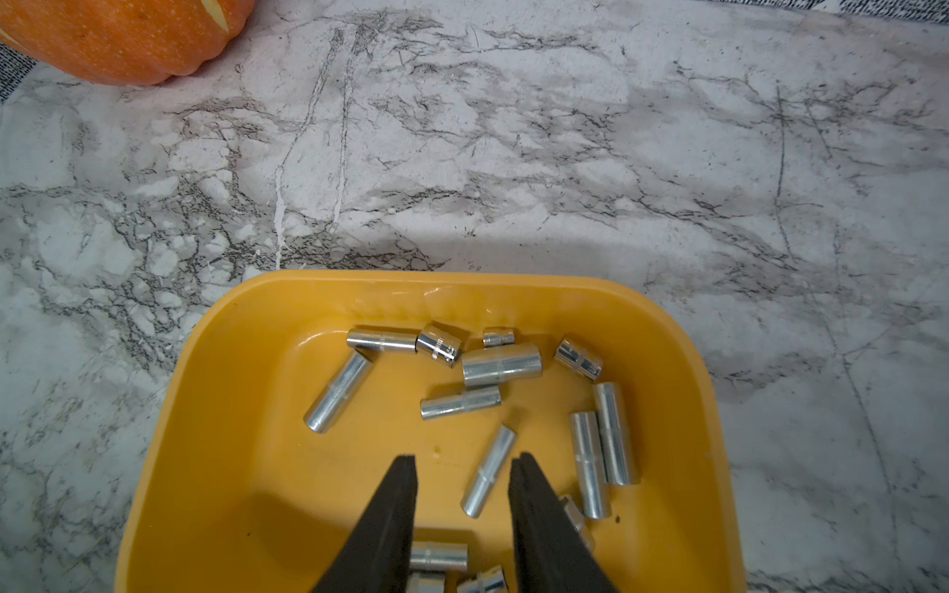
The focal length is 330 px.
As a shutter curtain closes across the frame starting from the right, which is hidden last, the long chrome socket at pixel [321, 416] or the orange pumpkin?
The orange pumpkin.
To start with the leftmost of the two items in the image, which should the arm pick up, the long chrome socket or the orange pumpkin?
The orange pumpkin.
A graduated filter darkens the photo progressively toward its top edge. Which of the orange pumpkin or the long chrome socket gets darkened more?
The orange pumpkin.
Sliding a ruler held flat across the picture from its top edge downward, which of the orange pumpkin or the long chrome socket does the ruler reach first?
The orange pumpkin.
